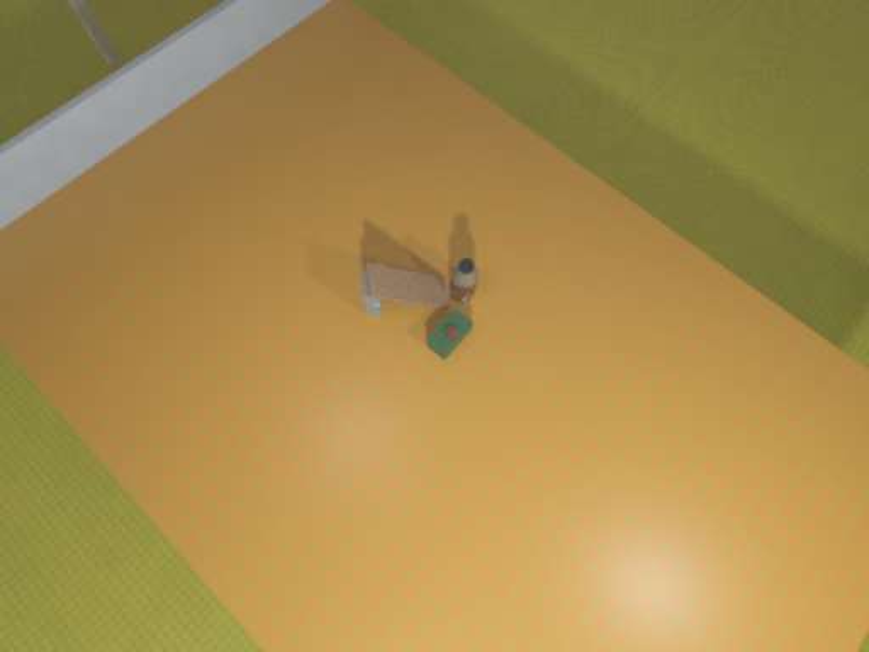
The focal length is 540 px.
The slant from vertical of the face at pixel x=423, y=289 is 55°.
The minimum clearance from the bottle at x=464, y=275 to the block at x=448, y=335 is 1.3 in.
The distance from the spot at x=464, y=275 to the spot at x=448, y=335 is 4.8 in.
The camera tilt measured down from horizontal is 68°.
